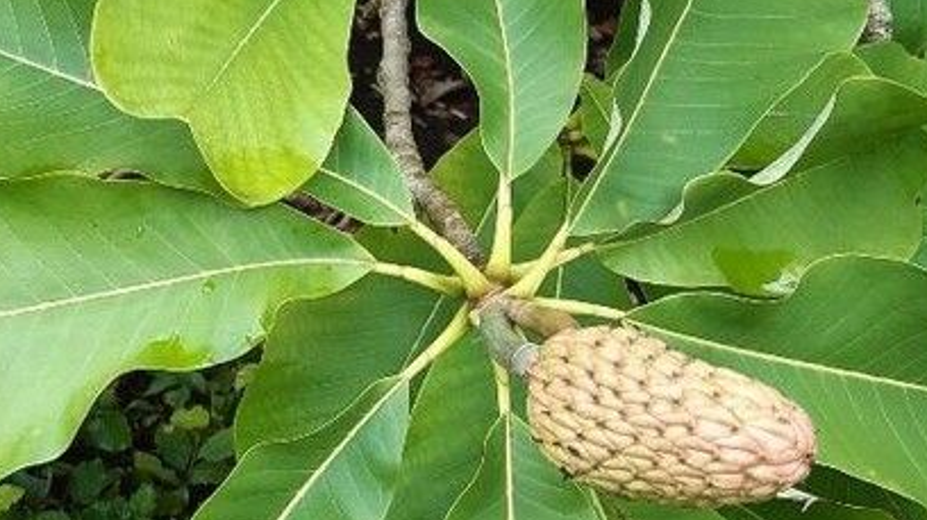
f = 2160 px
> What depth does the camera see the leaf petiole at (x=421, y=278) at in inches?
33.4 in
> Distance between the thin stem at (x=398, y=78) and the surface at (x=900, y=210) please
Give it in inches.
9.5 in
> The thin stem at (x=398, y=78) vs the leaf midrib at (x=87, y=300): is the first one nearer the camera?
no
